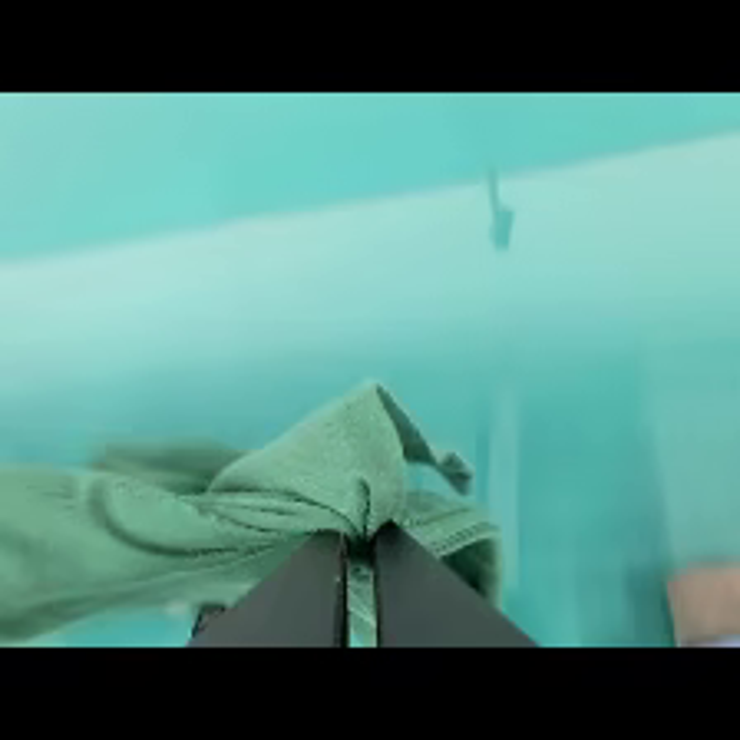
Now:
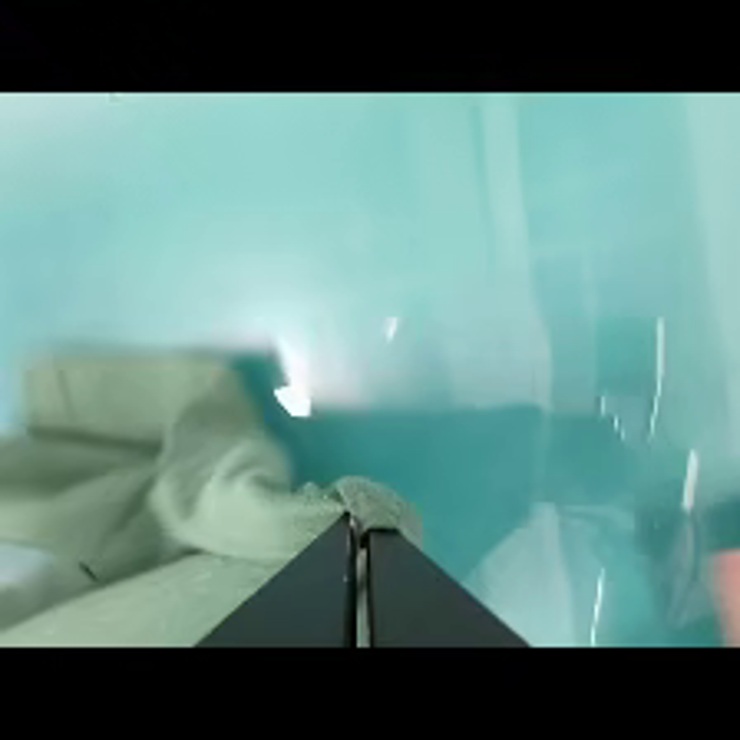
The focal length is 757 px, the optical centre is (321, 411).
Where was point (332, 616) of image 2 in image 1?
on the gripper
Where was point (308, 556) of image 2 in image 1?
on the gripper
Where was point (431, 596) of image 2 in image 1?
on the gripper
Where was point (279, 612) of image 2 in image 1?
on the gripper
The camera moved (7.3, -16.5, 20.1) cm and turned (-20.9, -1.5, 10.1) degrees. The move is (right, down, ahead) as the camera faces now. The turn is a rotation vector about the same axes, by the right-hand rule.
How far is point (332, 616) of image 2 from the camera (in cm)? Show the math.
In image 1: it moves with the camera, so can't triangulate
Depth by eye ≈ 11.8 cm
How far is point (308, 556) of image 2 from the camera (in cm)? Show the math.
In image 1: it moves with the camera, so can't triangulate
Depth by eye ≈ 14.2 cm
